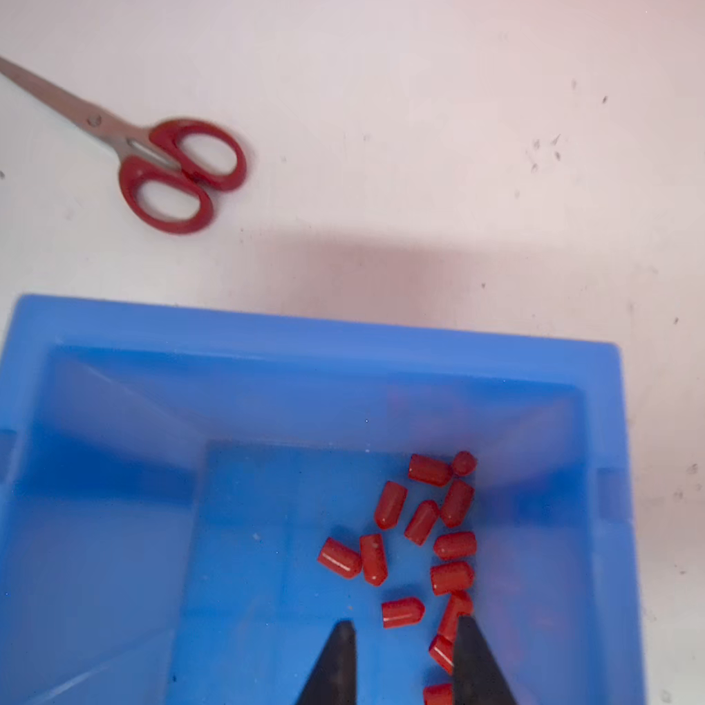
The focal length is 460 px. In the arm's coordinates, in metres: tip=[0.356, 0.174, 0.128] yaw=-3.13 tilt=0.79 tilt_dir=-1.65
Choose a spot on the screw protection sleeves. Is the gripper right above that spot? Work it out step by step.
Screw protection sleeves: pixel (453, 578)
Where the gripper would land: (387, 590)
Error right in the picture ≈ 0.028 m
Error up in the picture ≈ 0.005 m
Picture right, in the arm's axes = (cos(yaw), sin(yaw)) = (cos(-3.13), sin(-3.13)) = (-1.000, -0.012)
Picture up, in the arm's axes = (-sin(yaw), cos(yaw)) = (0.012, -1.000)
Move = error right × picture right + error up × picture up = 0.028 × (-1.000, -0.012) + 0.005 × (0.012, -1.000) = (-0.028, -0.005) m
Target = tip + move = (0.356, 0.174) + (-0.028, -0.005) = (0.328, 0.169) m
Distance to move = √((-0.028)² + (-0.005)²) = 0.028 m
Lined up (within 0.02 m)? 0.028 ≥ 0.02, so no
